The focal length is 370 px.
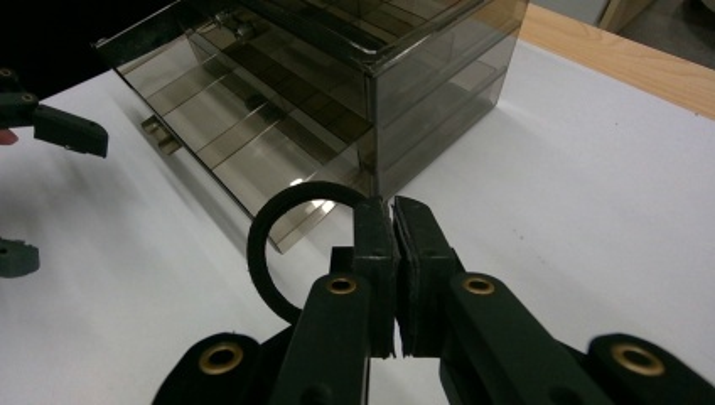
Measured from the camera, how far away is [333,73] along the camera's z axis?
0.591 ft

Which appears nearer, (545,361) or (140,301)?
(545,361)

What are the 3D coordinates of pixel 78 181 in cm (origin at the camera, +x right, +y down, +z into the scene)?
(-21.4, -1.6, 27.9)

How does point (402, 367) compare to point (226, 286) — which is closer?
point (402, 367)

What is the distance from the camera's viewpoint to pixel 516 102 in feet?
0.946

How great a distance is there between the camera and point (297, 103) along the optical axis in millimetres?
227

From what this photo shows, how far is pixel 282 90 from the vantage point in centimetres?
23.3

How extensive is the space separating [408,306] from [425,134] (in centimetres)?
15.9

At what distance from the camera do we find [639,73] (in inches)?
12.73

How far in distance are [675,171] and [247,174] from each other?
0.959 ft

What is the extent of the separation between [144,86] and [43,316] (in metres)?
0.190

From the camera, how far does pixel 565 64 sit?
0.308 m

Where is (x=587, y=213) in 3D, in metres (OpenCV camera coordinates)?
(0.144, 0.007, 0.228)

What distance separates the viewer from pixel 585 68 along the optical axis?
304mm

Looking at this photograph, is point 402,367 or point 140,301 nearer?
point 402,367

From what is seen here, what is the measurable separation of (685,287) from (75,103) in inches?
18.87

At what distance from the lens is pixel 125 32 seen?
28.2cm
